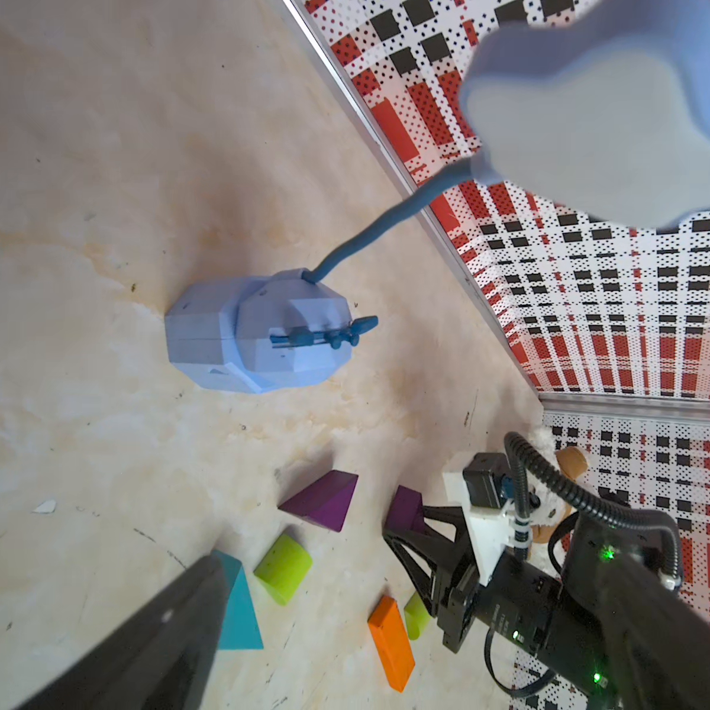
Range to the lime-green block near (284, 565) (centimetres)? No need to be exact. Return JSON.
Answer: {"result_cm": 27}
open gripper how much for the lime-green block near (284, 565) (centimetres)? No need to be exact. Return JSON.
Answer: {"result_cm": 3}
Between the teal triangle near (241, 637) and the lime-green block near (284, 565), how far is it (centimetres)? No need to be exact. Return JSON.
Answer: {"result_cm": 5}
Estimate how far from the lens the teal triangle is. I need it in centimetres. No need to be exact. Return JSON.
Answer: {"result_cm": 23}
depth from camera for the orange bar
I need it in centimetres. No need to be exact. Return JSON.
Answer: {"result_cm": 37}
